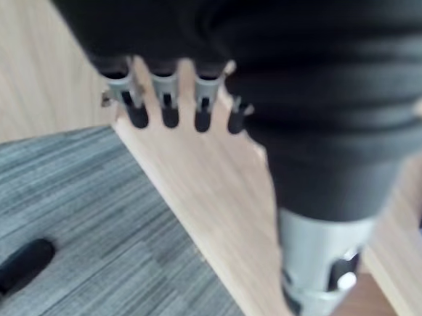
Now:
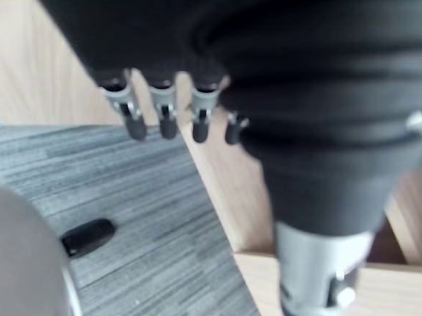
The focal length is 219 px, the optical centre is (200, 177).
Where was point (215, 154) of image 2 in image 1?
[156, 151]
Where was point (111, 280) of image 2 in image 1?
[57, 312]
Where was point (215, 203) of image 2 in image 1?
[169, 201]
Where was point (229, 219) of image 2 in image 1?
[184, 216]
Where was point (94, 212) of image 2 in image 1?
[21, 242]
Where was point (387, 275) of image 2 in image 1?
hidden
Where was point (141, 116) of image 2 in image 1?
moved
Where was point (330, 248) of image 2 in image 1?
on the gripper
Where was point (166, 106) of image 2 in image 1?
moved
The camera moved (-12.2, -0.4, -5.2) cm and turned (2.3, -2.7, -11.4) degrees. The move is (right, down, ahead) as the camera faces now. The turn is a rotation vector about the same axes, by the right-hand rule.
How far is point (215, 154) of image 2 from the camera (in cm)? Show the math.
Same point in image 1: (156, 151)
Lens distortion: small
Without the rotation = (156, 151) rotated by (-2.3, 2.7, 11.4) degrees = (172, 153)
Disparity in x = 172 − 215 = -43 px
Pixels from centre = 172 − 200 = -28 px
Depth = (focal length × move right − pixels from centre × move ahead) / disparity = (219 × (-12.2) − (-28) × (-5.2)) / (-43) = (-2671.8 − 145.6) / (-43) = -2817.4 / (-43) = 65.5 cm
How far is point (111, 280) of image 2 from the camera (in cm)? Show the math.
Same point in image 1: (57, 312)
Lens distortion: small
Without the rotation = (57, 312) rotated by (-2.3, 2.7, 11.4) degrees = (44, 290)
Disparity in x = 44 − 111 = -67 px
Pixels from centre = 44 − 200 = -156 px
Depth = (focal length × move right − pixels from centre × move ahead) / disparity = (219 × (-12.2) − (-156) × (-5.2)) / (-67) = (-2671.8 − 811.2) / (-67) = -3483 / (-67) = 52.0 cm
